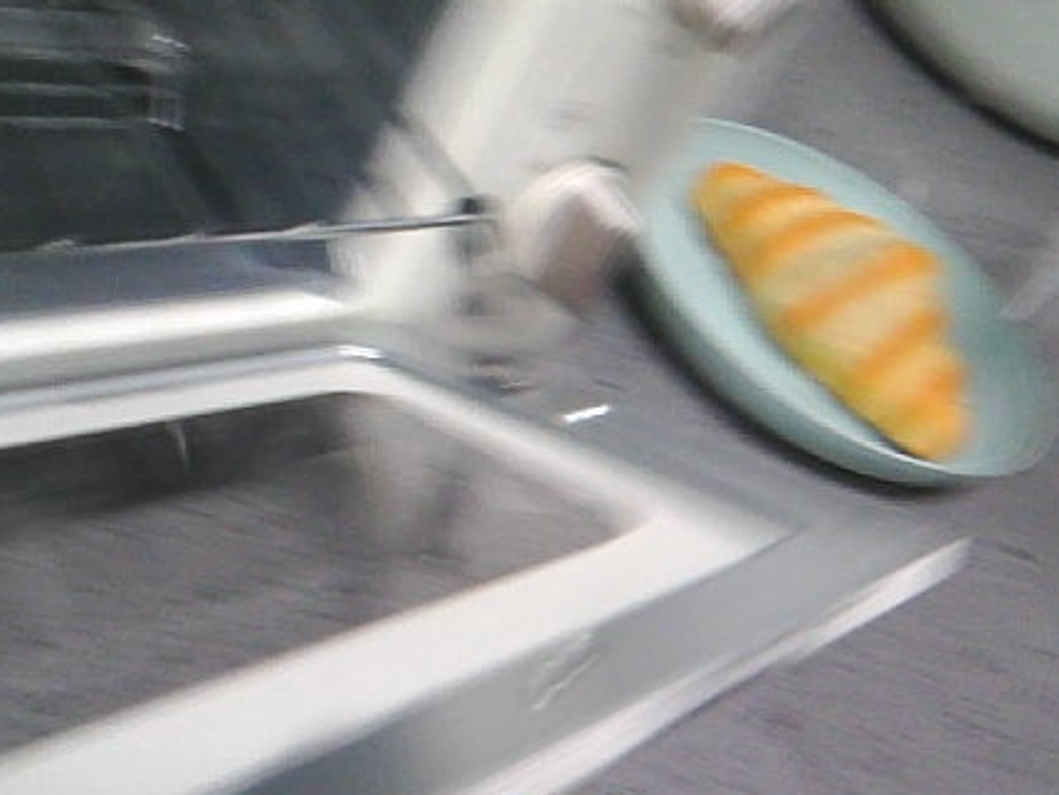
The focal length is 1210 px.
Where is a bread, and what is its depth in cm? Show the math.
Pixel: (845, 295)
Opposite edges: (705, 170), (961, 391)
Span in the image = √((961 − 705)² + (391 − 170)²) = 338 px
True span ≈ 13.0 cm
Depth = focal length × true span / span in the image = 1210 × 13.0 / 338 = 46.5 cm
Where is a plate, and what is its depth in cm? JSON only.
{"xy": [697, 302], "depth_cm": 44.6}
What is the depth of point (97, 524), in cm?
27.5
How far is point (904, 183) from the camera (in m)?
0.61
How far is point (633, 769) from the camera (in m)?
0.30
